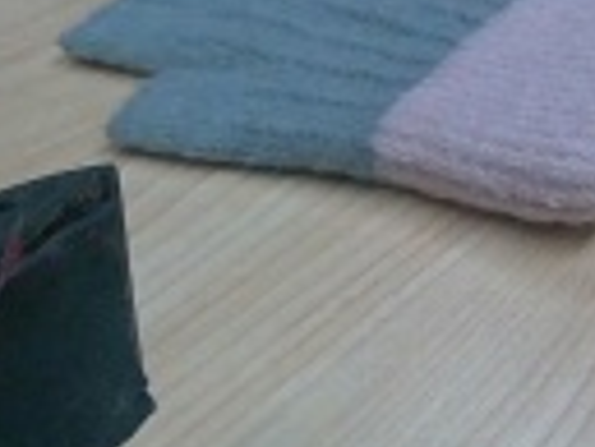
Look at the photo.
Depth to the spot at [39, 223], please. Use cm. 8.5 cm
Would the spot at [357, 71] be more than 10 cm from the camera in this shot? yep
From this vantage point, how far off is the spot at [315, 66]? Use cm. 23.7 cm
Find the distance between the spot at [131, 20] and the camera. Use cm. 26.9 cm
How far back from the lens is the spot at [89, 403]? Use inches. 3.5 in
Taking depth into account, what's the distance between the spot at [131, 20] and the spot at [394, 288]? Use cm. 12.0 cm
